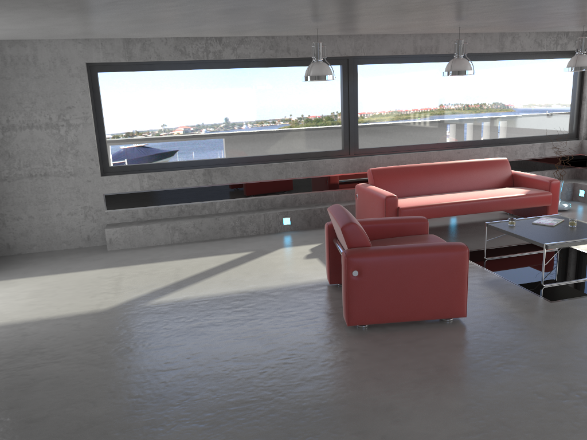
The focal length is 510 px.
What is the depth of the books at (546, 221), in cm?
569.6
